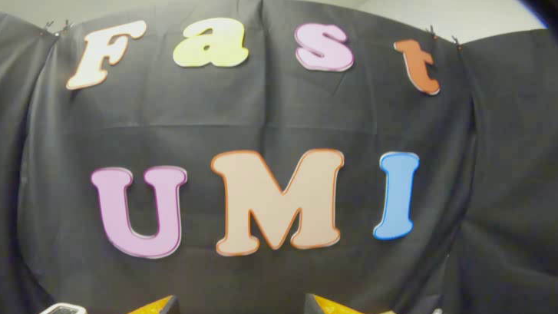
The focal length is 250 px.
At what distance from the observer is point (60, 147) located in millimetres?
576

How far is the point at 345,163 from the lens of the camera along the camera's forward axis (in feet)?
2.350

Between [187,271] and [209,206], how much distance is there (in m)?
0.229

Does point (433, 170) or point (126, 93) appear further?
point (433, 170)

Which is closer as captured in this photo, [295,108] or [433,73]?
[295,108]

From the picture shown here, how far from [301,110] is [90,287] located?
92.4 centimetres

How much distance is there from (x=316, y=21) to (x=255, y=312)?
112.5cm

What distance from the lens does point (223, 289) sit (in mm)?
611

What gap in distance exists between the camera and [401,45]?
0.829 m

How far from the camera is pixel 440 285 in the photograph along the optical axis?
2.477 ft

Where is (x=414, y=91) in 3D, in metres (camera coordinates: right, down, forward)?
(0.500, -0.295, 0.804)

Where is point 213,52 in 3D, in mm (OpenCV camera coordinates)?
(-185, -378, 699)

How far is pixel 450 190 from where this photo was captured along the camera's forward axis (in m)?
0.772

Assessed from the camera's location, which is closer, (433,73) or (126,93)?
(126,93)

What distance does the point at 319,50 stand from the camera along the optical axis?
0.754 m

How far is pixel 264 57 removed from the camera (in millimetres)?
712

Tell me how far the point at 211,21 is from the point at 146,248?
0.853 metres

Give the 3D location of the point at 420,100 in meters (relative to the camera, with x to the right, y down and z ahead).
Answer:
(0.524, -0.262, 0.804)

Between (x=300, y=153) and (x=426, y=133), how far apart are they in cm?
48.9

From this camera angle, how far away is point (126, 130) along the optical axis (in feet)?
2.047

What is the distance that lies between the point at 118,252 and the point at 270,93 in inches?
27.33
